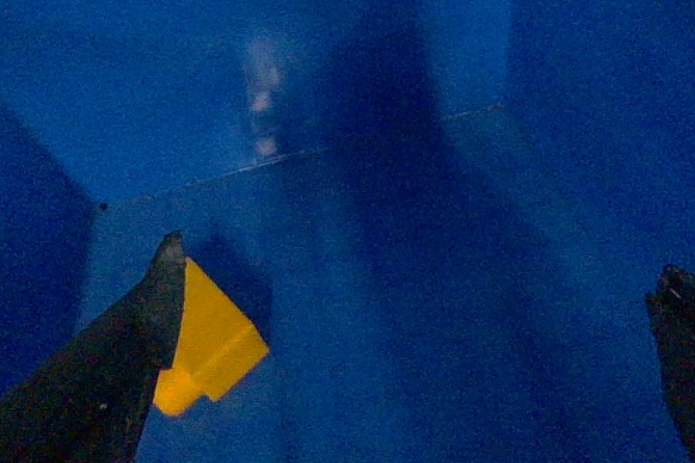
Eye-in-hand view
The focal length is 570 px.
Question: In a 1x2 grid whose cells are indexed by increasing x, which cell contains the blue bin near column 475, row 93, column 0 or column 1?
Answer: Column 1.

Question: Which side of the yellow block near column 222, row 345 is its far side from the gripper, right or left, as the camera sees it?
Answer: Left.

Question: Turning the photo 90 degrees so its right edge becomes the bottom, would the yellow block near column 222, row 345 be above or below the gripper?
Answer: Above.

